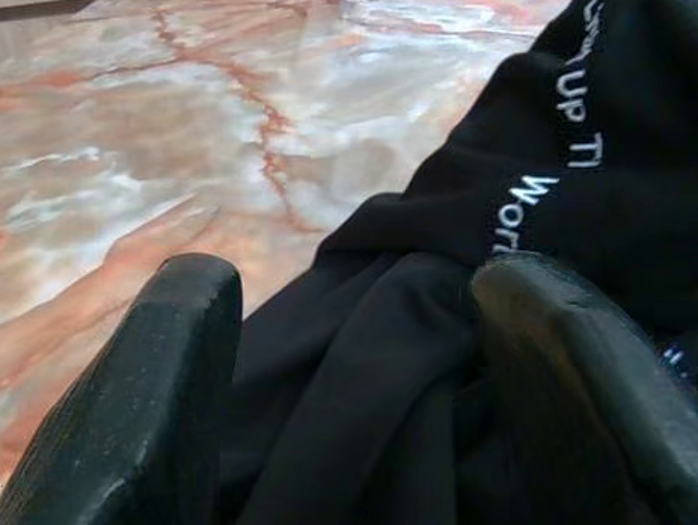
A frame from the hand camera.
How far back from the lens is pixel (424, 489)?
I'd say 137 millimeters.
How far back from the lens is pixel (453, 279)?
I'd say 187 millimeters.
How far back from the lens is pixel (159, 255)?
I'd say 295 millimeters.
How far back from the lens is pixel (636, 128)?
I'd say 166 millimeters.
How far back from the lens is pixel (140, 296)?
I'd say 83 millimeters.
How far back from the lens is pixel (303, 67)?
I'd say 510 millimeters.
